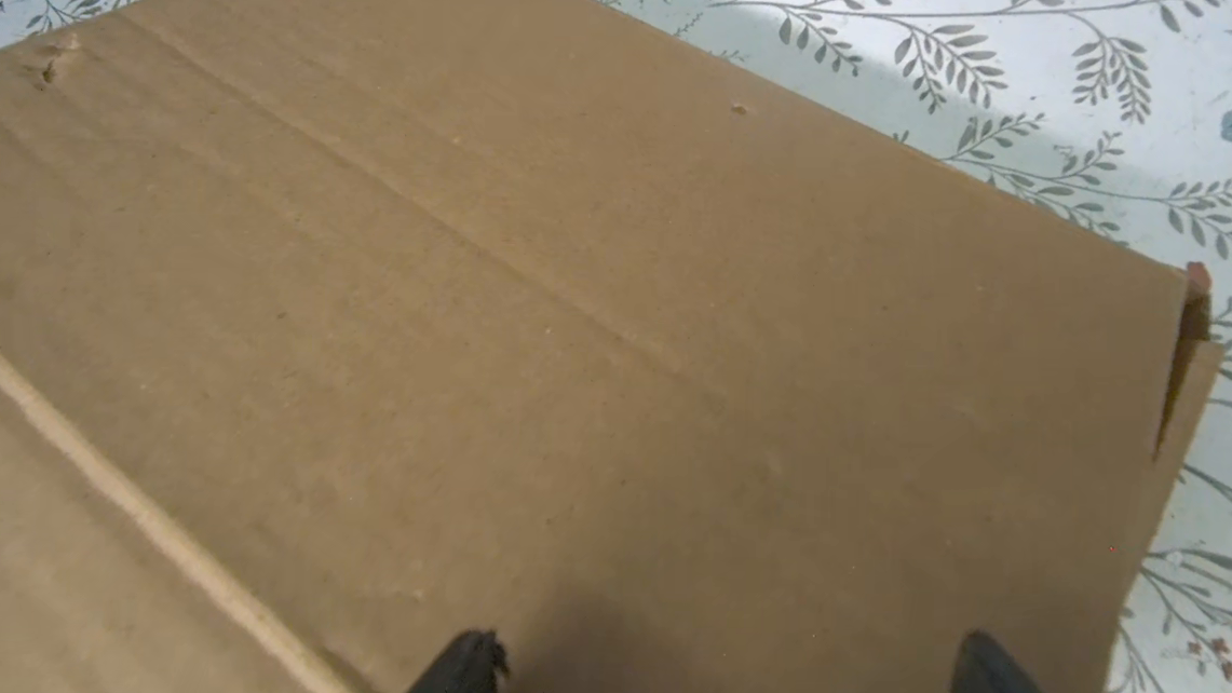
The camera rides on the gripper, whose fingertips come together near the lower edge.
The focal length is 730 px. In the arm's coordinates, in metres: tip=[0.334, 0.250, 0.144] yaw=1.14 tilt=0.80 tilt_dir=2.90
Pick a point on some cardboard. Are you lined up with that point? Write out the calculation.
Cardboard: at (340, 312)
Going straight down, the gripper lands at: (732, 654)
Error right in the image ≈ -0.073 m
Error up in the image ≈ 0.052 m
Image right, in the arm's axes = (cos(yaw), sin(yaw)) = (cos(1.14), sin(1.14)) = (0.418, 0.909)
Image up, in the arm's axes = (-sin(yaw), cos(yaw)) = (-0.909, 0.418)
Move = error right · image right + error up · image up = -0.073 · (0.418, 0.909) + 0.052 · (-0.909, 0.418) = (-0.078, -0.045) m
Target = tip + move = (0.334, 0.250) + (-0.078, -0.045) = (0.256, 0.205) m
Distance to move = √((-0.078)² + (-0.045)²) = 0.090 m
Lined up (within 0.02 m)? 0.090 ≥ 0.02, so no
